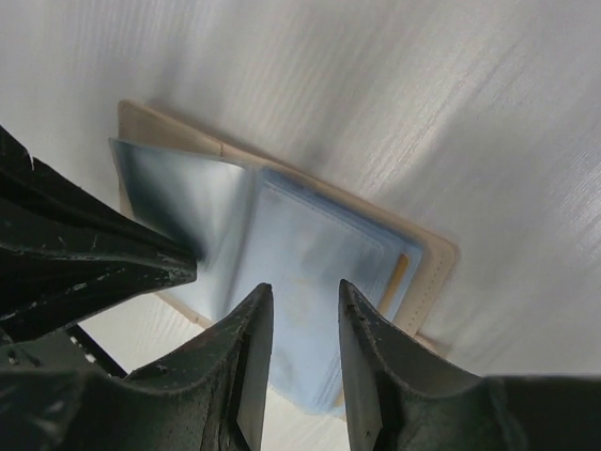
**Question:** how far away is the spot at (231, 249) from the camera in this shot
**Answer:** Estimated at 185 mm.

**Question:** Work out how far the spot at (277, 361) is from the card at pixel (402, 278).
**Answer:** roughly 74 mm

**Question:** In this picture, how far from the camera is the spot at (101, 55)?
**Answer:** It's 203 mm away.

